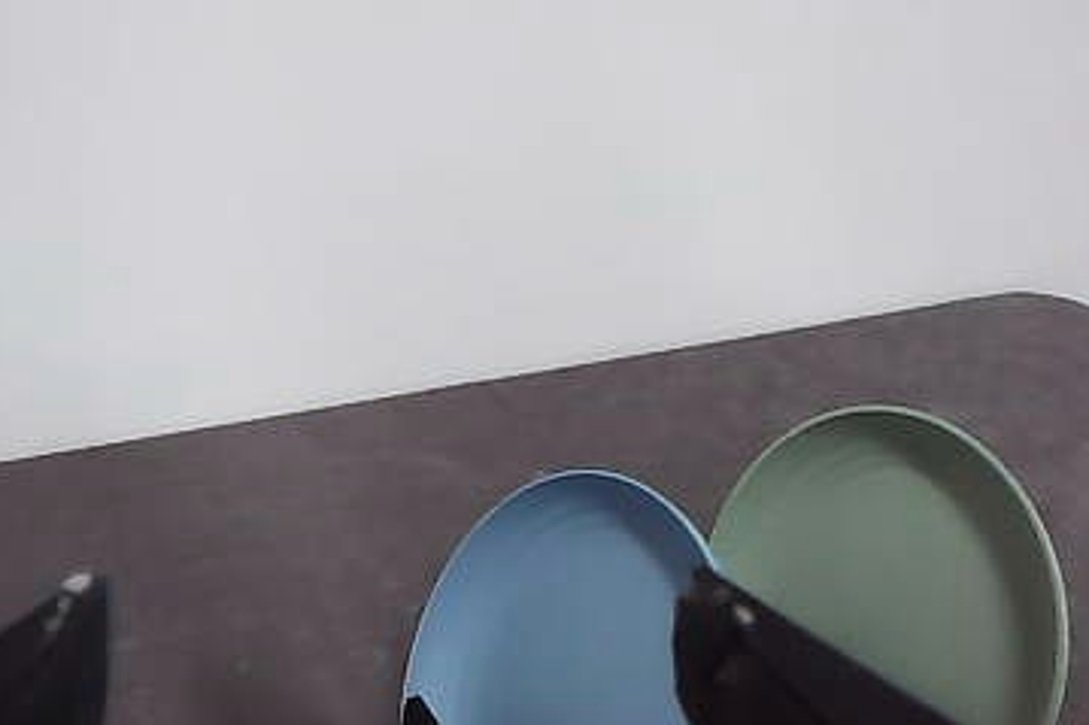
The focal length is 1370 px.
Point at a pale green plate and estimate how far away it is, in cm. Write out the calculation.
Location: (899, 577)
Endpoints: (763, 455), (1065, 641)
Span in pixels = √((1065 − 763)² + (641 − 455)²) = 355 px
Actual span ≈ 16.5 cm
Depth = focal length × actual span ÷ span in pixels = 1370 × 16.5 ÷ 355 = 63.7 cm
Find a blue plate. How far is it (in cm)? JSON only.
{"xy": [571, 717], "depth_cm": 59.2}
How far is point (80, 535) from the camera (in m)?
0.829
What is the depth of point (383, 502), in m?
0.873
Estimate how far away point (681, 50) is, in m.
0.967
